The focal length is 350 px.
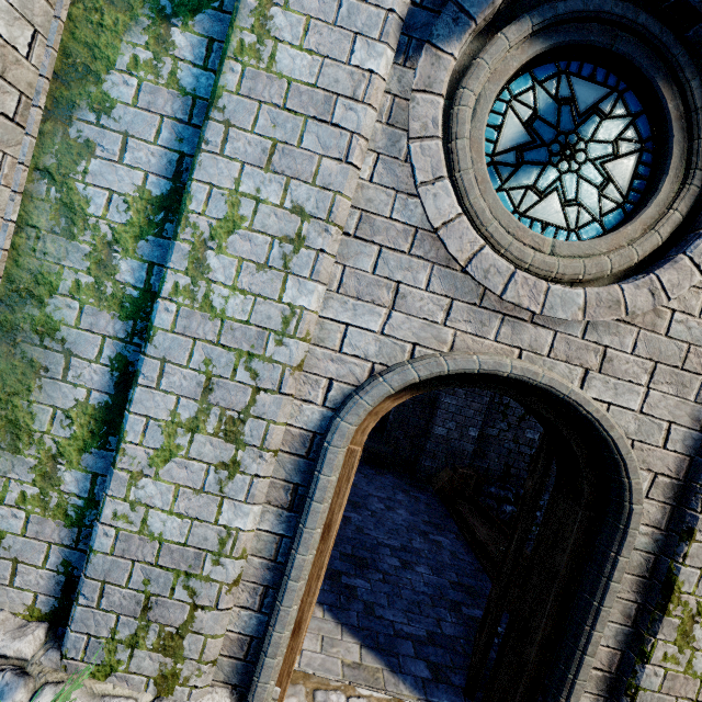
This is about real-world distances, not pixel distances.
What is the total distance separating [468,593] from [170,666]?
12.0 ft

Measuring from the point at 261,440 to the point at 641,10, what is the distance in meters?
3.84

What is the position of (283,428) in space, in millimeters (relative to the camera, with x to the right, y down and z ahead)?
(-438, 502, 2279)

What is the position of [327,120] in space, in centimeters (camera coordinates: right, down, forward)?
(-14, -141, 214)

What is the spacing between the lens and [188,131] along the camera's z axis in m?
2.31

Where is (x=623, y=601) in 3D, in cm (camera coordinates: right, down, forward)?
(197, 181, 254)

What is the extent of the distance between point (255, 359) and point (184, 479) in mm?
896

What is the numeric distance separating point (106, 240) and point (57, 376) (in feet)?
3.21

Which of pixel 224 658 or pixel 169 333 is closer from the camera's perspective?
pixel 169 333

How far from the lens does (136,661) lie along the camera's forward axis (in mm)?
2303

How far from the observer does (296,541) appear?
230cm

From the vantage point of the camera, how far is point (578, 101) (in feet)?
8.36

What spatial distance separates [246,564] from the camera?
240cm

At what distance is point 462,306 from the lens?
2355 millimetres

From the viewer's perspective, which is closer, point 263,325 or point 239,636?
point 263,325

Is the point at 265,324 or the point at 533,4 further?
the point at 533,4

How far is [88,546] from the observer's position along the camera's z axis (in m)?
2.45

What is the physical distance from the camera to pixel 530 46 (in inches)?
94.3

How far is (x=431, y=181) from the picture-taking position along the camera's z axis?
225 cm

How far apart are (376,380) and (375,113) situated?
5.46 feet

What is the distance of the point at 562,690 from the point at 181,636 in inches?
104
